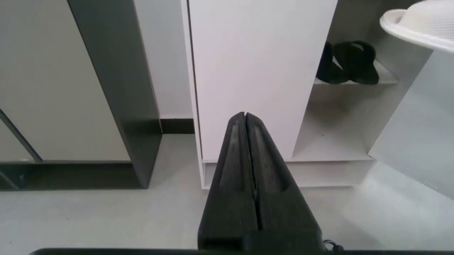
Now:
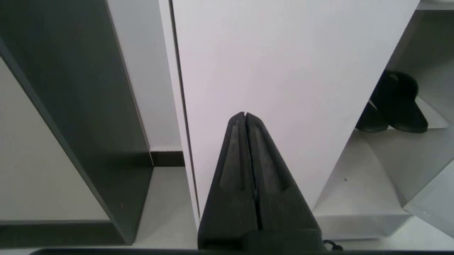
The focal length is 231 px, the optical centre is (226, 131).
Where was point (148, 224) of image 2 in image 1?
[159, 176]
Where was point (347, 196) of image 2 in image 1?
[323, 147]
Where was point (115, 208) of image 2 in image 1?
[135, 152]
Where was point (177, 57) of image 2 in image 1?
[188, 14]
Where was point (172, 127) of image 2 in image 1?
[179, 96]
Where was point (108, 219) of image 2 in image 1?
[129, 160]
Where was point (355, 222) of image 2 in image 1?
[330, 168]
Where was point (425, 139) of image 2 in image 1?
[384, 96]
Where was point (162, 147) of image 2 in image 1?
[171, 115]
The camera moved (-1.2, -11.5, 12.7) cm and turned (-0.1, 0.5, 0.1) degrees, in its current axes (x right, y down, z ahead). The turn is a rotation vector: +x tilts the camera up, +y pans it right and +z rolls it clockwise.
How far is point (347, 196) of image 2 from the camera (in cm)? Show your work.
Match in image 1: (323, 147)
Lens distortion: small
With the camera's turn undone = (323, 147) rotated by (0.1, -0.5, -0.1) degrees = (321, 146)
Disparity in y = 146 - 196 = -50 px
Pixels from centre = 146 - 131 = 15 px
Depth = (focal length × move down - pixels from centre × move ahead) / disparity = (231 × (-11.5) - 15 × 12.7) / (-50) = (-2656.5 - 190.5) / (-50) = -2847 / (-50) = 56.9 cm
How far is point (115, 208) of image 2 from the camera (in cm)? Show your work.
Match in image 1: (135, 152)
Lens distortion: small
With the camera's turn undone = (135, 152) rotated by (0.1, -0.5, -0.1) degrees = (133, 152)
Disparity in y = 152 - 208 = -56 px
Pixels from centre = 152 - 131 = 21 px
Depth = (focal length × move down - pixels from centre × move ahead) / disparity = (231 × (-11.5) - 21 × 12.7) / (-56) = (-2656.5 - 266.7) / (-56) = -2923.2 / (-56) = 52.2 cm
